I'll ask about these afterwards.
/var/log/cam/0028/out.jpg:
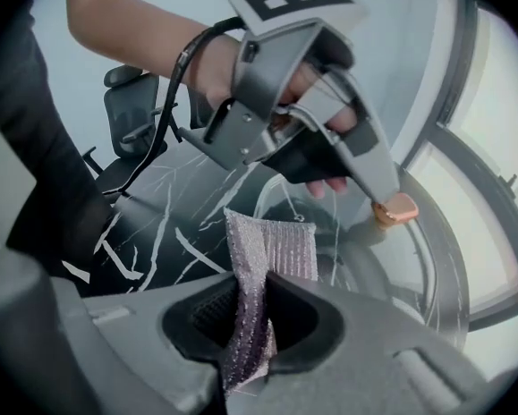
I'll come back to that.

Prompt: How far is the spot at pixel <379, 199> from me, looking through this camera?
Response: ~10.3 cm

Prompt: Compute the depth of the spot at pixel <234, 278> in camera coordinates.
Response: ~7.3 cm

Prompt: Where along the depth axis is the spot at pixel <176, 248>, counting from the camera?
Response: ~13.7 cm

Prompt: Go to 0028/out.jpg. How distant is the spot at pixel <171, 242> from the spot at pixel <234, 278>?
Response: ~11.1 cm

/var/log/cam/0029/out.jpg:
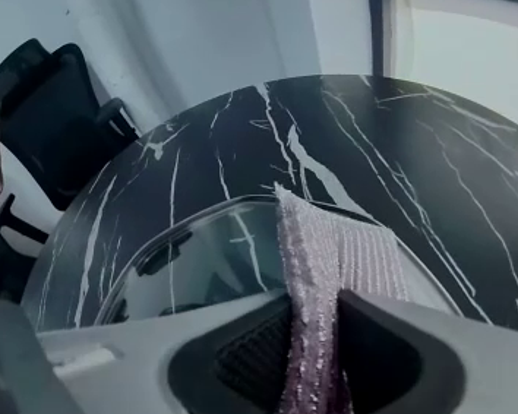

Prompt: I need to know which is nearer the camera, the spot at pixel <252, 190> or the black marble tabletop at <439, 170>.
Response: The black marble tabletop at <439, 170>

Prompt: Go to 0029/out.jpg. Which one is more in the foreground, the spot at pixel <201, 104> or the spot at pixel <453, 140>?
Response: The spot at pixel <453, 140>

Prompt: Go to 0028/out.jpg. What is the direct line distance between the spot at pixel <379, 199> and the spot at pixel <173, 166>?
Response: ~31.9 cm

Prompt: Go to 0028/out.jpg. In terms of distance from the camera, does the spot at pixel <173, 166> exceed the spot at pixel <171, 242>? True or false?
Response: True

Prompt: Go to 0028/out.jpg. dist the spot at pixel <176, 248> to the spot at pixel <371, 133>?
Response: ~21.3 cm

